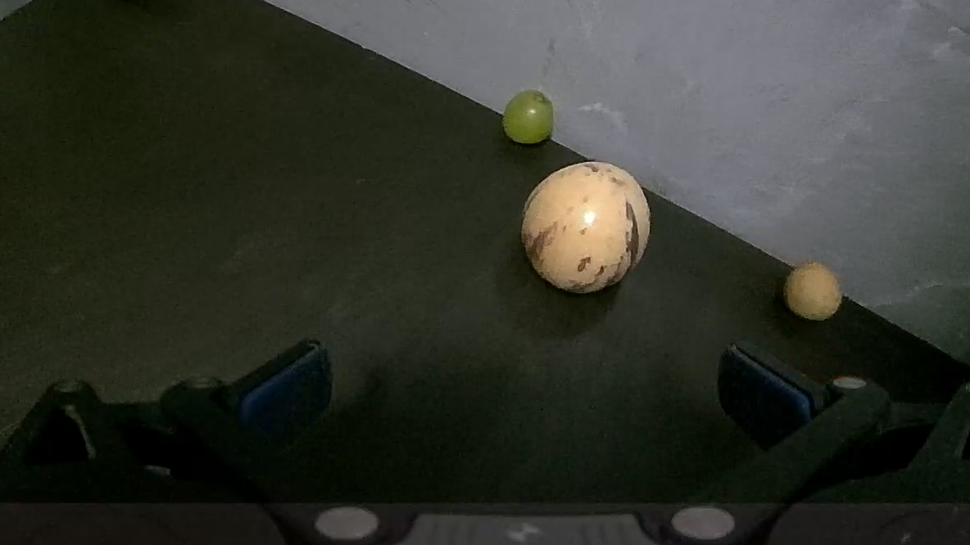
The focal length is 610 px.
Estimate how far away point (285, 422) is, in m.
0.12
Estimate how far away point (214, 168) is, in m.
0.26
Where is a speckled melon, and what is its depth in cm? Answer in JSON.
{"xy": [584, 225], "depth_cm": 22.0}
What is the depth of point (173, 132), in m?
0.27
